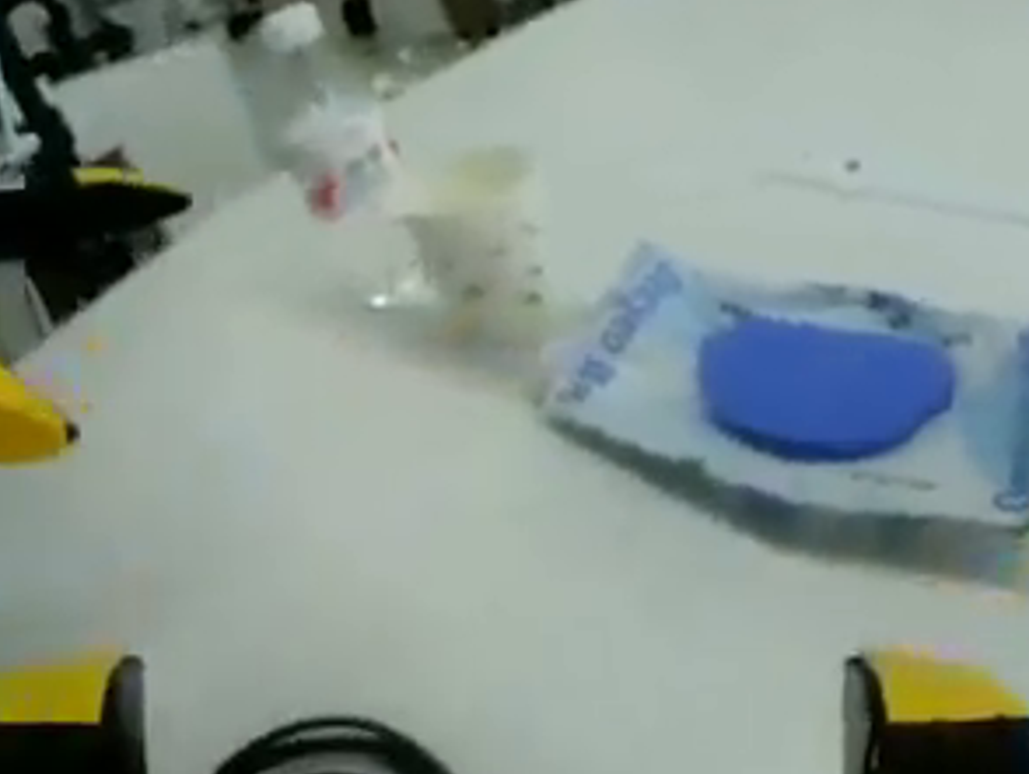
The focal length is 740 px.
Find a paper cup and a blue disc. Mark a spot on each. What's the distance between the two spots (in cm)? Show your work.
Paper cup: at (477, 215), depth: about 31.6 cm
Blue disc: at (796, 390), depth: about 26.4 cm
Offset across the image: about 14.1 cm
Depth offset = 31.6 - 26.4 = 5.2 cm
Straight-line distance = sqrt(offset across the image^2 + depth offset^2) = sqrt(14.1^2 + 5.2^2) = 15.0 cm
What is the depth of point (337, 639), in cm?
25.3
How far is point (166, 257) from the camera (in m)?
0.605
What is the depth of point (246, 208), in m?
0.638
